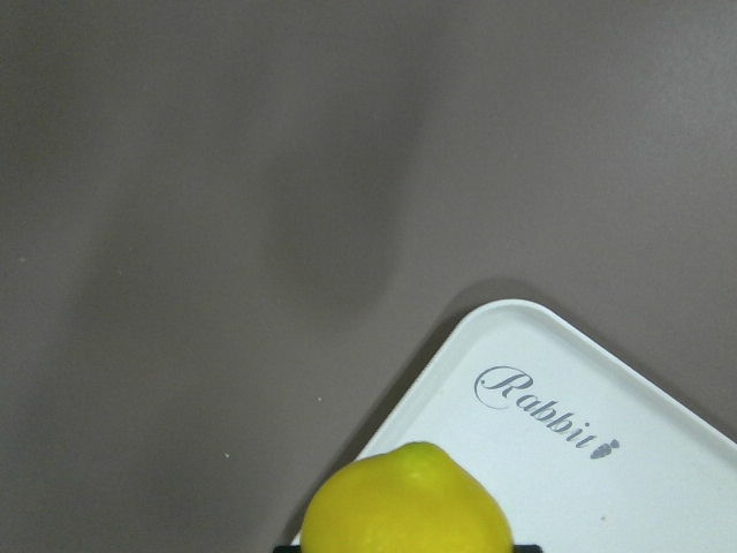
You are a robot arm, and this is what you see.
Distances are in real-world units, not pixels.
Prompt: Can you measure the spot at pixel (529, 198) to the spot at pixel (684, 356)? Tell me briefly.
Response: That's roughly 4.8 in.

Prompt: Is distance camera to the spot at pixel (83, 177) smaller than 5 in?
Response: No

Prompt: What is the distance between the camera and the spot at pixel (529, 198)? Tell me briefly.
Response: It's about 11.2 in away.

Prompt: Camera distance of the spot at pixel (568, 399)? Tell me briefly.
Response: Looks like 11.6 in.

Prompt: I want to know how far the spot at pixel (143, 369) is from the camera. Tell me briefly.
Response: It's 11.8 in away.

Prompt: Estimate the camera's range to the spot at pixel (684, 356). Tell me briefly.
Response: I'd say 11.6 in.

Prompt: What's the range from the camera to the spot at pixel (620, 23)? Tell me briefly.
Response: Roughly 10.7 in.

